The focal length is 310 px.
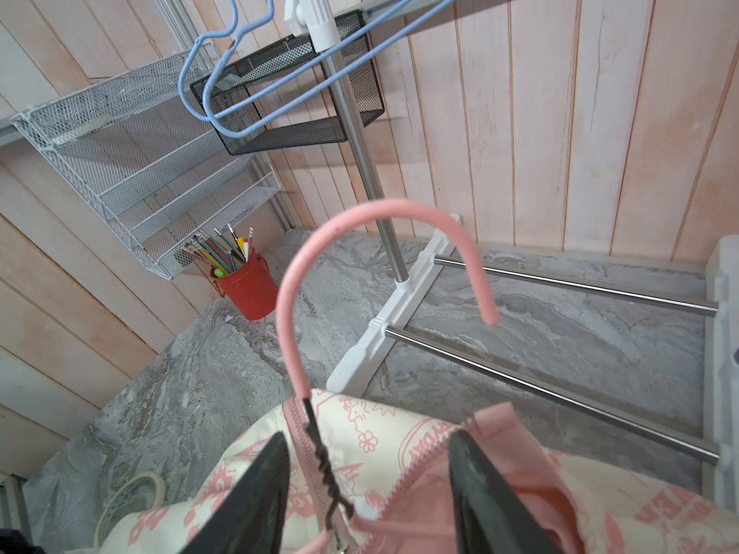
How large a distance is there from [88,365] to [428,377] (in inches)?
26.04

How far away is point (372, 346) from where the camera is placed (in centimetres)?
45.1

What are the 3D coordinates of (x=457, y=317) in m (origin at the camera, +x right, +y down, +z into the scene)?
(0.136, 0.059, 0.478)

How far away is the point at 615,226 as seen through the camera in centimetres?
45.9

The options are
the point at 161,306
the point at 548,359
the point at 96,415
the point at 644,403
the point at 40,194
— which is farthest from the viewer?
the point at 161,306

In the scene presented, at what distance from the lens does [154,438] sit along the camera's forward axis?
0.52m

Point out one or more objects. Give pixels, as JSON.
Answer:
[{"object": "pink hanger", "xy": [382, 206]}]

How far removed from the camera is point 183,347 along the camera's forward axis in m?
0.67

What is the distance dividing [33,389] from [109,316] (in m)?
0.15

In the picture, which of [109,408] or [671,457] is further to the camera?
[109,408]

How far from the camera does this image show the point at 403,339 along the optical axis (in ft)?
1.49

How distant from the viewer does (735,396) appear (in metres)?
0.26

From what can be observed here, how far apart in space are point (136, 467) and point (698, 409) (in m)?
0.72

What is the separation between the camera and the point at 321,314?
1.948 ft

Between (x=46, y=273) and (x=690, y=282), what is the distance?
3.264 feet

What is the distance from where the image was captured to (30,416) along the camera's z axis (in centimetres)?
56.3

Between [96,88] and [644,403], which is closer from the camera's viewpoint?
[644,403]

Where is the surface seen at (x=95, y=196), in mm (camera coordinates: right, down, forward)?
(-476, -130, 541)
